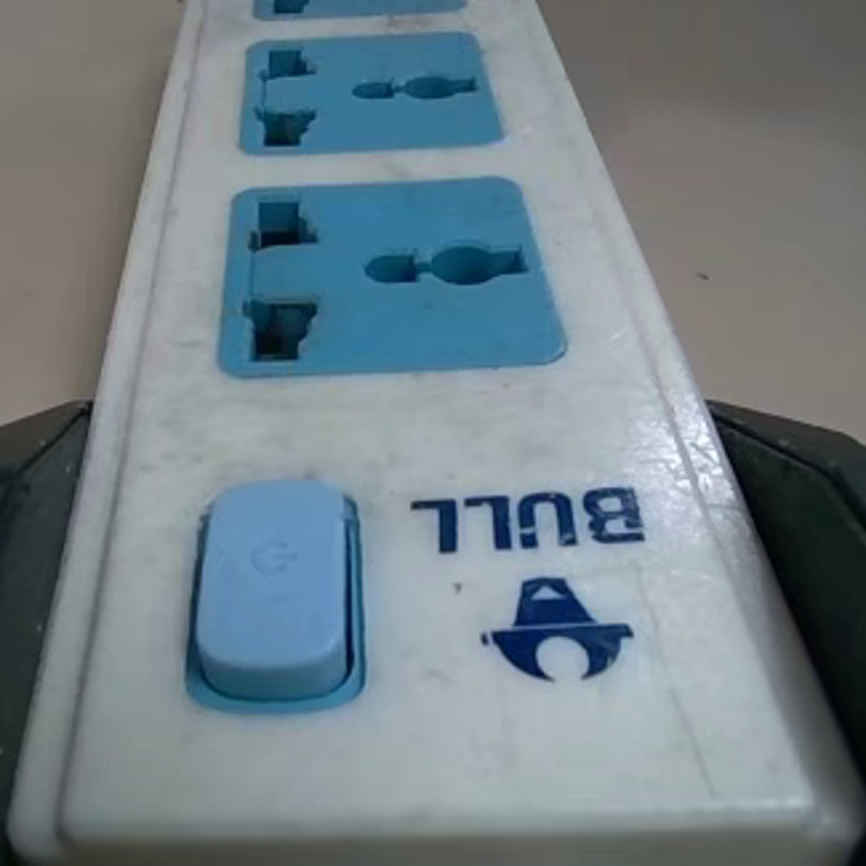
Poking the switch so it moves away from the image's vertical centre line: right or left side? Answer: Right.
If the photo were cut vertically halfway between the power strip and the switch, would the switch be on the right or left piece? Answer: Left.
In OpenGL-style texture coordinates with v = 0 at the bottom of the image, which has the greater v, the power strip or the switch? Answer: The power strip.
